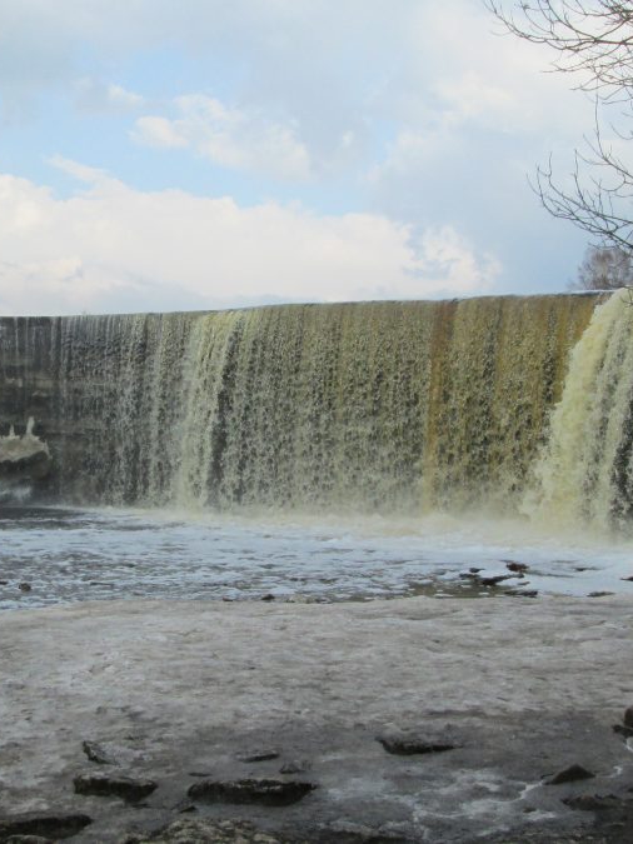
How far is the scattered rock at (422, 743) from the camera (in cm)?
413.7
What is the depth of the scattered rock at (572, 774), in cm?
371.3
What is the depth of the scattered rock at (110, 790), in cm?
367.8
